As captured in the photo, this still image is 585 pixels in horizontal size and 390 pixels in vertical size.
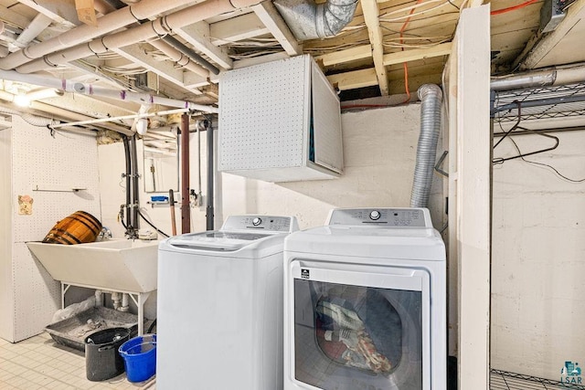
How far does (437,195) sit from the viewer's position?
226 centimetres

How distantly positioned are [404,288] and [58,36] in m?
2.19

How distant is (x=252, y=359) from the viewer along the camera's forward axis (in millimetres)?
1521

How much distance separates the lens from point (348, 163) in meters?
2.56

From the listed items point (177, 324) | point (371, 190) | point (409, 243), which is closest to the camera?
point (409, 243)

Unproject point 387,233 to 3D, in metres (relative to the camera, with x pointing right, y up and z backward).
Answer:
(0.48, -0.19, -1.51)

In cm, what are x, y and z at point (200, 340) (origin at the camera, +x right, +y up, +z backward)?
(-50, -79, -163)

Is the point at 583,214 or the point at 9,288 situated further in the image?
the point at 9,288

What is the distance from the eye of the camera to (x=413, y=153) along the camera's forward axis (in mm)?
2357

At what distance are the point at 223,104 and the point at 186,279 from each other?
1.17 m

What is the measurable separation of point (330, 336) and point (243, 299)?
1.54 feet

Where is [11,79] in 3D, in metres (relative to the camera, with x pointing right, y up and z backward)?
(-1.87, 0.77, -1.99)

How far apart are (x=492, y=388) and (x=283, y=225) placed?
1794 mm

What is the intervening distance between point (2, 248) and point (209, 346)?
3.01 meters

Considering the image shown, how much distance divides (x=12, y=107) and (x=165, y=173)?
5.15ft

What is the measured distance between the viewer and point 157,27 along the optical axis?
1.53m

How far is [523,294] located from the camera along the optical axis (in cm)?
219

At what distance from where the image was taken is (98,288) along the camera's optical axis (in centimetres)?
300

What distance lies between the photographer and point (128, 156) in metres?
3.52

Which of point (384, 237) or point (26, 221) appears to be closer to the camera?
point (384, 237)

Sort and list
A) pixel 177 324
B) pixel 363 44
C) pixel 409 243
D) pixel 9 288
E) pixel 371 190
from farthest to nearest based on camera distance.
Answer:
pixel 9 288 > pixel 371 190 > pixel 363 44 > pixel 177 324 > pixel 409 243

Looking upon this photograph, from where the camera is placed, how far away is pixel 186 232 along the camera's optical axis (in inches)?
112

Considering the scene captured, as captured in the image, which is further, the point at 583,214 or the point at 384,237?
the point at 583,214
